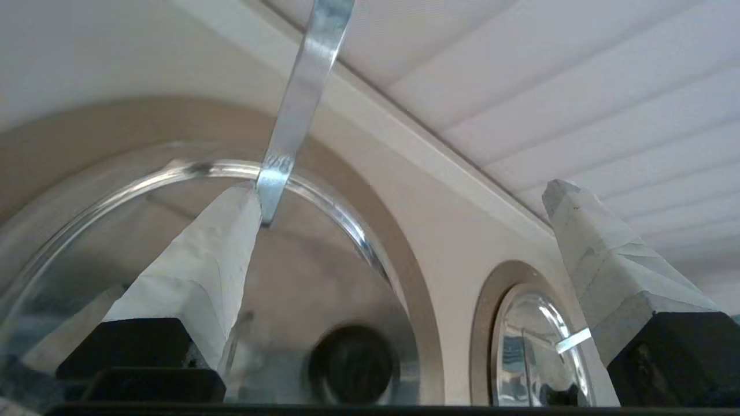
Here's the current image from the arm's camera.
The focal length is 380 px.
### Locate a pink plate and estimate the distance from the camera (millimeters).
No pink plate in view, so I can't say.

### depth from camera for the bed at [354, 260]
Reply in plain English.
This photo doesn't show any bed.

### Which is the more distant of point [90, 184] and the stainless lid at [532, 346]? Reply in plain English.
The stainless lid at [532, 346] lies farther out.

